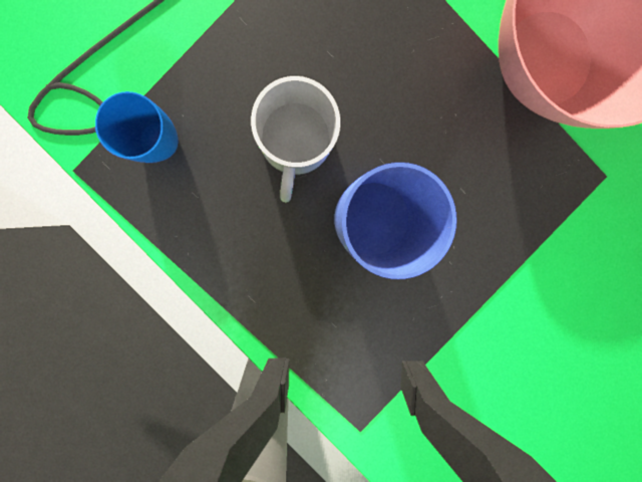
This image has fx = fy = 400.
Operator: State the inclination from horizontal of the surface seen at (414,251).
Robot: 87°
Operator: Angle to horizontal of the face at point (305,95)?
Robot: 90°
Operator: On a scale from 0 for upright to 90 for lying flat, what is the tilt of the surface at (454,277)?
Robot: 90°
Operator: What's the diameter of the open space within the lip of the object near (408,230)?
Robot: 0.085 metres
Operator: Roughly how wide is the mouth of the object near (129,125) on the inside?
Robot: 0.052 metres
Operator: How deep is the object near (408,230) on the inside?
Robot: 0.106 metres
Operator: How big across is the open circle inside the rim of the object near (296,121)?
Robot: 0.070 metres
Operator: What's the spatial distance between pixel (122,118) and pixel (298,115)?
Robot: 0.166 metres
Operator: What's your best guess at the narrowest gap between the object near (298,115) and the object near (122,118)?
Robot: 0.073 metres
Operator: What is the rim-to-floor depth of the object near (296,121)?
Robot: 0.070 metres
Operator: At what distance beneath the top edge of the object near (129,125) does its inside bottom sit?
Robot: 0.072 metres
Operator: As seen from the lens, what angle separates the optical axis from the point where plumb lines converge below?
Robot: 6°
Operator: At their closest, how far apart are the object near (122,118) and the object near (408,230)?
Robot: 0.161 metres
